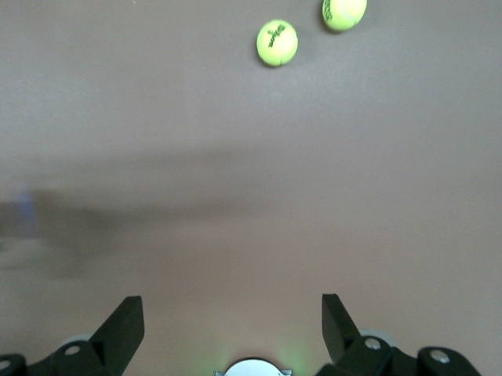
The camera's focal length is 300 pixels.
**Question:** What lateral offset separates the ball at (278,39) from the gripper's fingertips?
**Answer:** right: 5.4 centimeters

**Question:** Which vertical way does the arm shift, in its camera's picture, to aim straight at the ball at (278,39)?
**Answer:** up

**Question:** would 27 centimeters of forward travel leave the gripper short of the ball at (278,39)
**Answer:** yes

